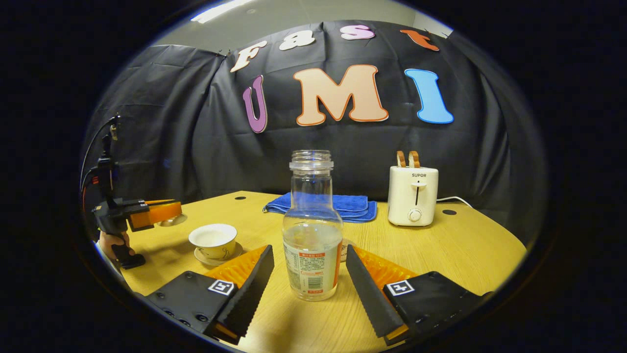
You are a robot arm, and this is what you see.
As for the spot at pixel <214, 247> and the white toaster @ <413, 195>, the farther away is the white toaster @ <413, 195>.
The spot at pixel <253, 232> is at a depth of 34.5cm.
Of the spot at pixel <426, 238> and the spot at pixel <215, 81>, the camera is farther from the spot at pixel <215, 81>.
